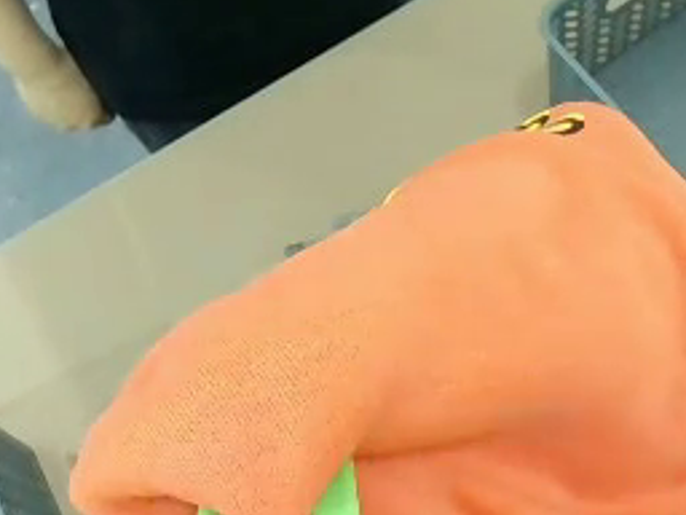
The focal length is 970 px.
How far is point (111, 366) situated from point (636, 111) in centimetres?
42.6

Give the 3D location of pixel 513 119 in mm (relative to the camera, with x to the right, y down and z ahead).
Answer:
(128, -101, 714)

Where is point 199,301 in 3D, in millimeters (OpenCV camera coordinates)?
(-102, 33, 696)

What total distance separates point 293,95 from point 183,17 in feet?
0.343

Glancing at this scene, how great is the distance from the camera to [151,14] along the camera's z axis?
2.339ft

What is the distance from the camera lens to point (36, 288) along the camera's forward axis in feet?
2.348

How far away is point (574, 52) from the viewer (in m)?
0.661

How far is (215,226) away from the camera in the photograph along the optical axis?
71.5 centimetres

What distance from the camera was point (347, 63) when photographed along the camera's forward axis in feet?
2.445

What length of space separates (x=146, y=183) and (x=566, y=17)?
336 mm

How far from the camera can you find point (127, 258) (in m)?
0.715

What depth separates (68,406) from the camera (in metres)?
0.681

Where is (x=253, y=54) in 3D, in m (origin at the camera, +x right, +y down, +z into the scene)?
(-0.074, -0.169, 0.802)

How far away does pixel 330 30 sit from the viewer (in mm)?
828

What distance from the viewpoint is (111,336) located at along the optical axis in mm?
695
